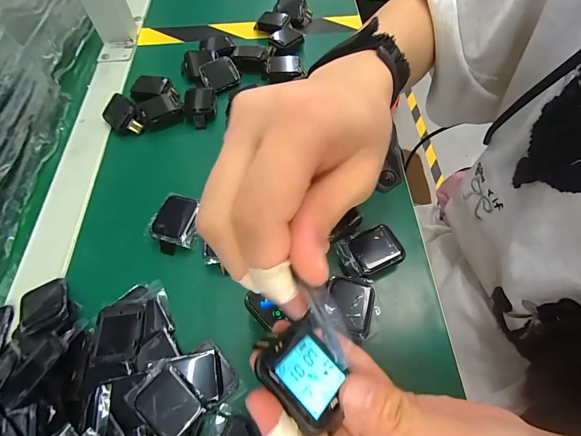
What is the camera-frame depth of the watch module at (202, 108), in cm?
34.5
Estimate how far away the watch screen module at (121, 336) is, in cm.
23.2
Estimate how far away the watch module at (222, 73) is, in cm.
36.9
